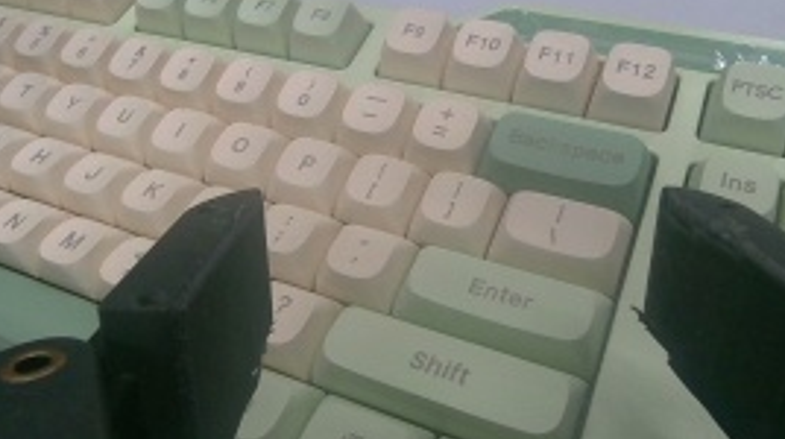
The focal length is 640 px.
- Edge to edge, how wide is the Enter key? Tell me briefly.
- Looks like 0.016 m.
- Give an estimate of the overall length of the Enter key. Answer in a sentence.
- My estimate is 0.039 m.
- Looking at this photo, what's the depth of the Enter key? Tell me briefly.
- 0.124 m, roughly.
